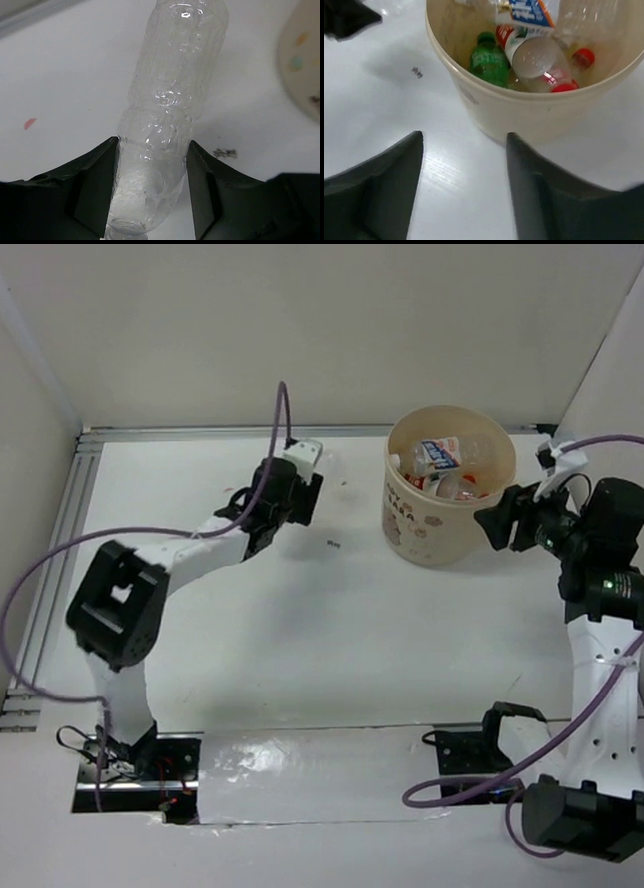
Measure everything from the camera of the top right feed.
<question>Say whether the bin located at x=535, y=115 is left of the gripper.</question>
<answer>no</answer>
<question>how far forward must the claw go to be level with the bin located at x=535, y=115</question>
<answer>~3.1 inches</answer>
